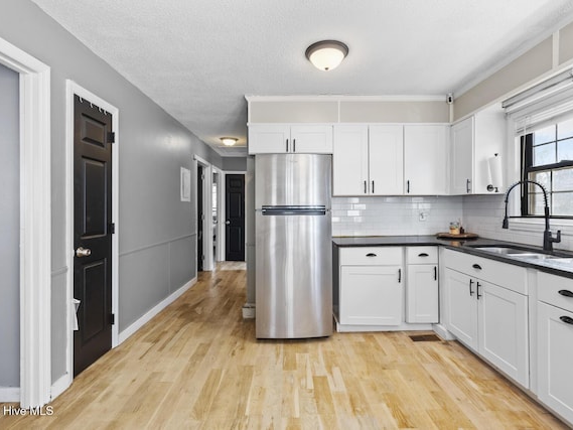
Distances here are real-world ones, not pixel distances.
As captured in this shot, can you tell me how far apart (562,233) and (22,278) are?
371cm

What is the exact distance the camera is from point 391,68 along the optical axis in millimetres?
2827

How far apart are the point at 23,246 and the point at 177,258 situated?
2.57 meters

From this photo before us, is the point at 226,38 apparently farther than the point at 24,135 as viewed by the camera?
Yes

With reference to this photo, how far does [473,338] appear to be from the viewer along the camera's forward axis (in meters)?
2.56

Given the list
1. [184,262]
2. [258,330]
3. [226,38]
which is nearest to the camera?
[226,38]

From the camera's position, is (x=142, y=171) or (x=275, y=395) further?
(x=142, y=171)

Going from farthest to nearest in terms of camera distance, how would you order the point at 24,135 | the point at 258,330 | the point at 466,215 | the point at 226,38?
the point at 466,215, the point at 258,330, the point at 226,38, the point at 24,135

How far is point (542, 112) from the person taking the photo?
2.69 m

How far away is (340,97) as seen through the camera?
343 centimetres

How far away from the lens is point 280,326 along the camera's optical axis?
2980 mm

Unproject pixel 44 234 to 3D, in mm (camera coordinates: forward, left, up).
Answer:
(1969, 1475, -117)

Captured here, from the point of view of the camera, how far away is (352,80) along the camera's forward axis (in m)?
3.06

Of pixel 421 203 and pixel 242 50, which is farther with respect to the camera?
pixel 421 203

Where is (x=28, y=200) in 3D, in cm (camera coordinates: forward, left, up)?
(193, 154, 8)

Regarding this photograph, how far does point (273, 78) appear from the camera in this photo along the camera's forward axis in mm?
2990

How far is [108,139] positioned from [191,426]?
226 centimetres

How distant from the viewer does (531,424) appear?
1.82m

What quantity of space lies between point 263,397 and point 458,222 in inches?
113

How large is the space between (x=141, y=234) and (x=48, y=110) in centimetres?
160

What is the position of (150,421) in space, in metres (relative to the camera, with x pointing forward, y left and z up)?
(1.86, 0.78, -1.19)

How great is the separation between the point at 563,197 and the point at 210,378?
3079 mm

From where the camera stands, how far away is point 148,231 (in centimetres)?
352
